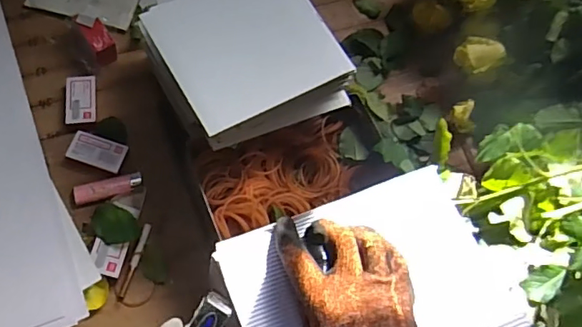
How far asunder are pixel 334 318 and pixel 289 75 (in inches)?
9.49

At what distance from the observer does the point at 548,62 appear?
2.306 feet

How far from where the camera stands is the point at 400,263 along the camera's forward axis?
1.373 feet

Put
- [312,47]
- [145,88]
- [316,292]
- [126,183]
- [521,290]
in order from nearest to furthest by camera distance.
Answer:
[316,292]
[521,290]
[312,47]
[126,183]
[145,88]

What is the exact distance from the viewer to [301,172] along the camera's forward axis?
1.927 ft

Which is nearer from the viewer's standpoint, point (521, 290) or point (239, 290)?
point (239, 290)

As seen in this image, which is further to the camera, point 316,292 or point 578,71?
point 578,71

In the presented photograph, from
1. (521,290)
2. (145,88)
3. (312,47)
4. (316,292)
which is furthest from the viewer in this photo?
(145,88)

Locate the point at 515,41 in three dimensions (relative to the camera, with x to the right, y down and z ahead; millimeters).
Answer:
(281, -159, 695)

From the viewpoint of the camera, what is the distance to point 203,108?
47.2cm

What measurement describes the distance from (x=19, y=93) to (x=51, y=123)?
5.4 centimetres

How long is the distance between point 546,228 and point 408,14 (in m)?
0.373

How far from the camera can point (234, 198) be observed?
52.7 cm

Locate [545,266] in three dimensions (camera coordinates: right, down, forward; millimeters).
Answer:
(206, 84, 468)

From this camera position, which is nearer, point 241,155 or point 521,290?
point 521,290

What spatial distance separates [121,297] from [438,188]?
0.343 metres

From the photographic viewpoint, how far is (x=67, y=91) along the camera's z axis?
0.610m

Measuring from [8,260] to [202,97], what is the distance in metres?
0.278

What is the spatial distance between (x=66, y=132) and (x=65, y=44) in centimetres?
12.3

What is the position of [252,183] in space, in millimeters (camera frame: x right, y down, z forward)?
(-43, 21, 546)

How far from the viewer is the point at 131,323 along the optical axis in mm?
539

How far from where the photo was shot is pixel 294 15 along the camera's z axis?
1.750ft

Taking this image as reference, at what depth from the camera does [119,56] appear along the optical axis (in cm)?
65.3
